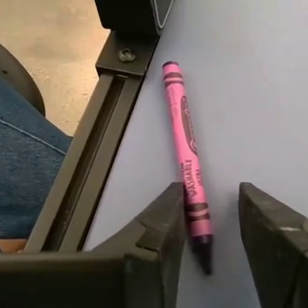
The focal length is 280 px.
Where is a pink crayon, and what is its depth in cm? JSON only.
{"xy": [185, 136], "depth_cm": 11.4}
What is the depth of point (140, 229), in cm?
6.8
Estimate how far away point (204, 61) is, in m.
0.14
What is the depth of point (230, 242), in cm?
10.4
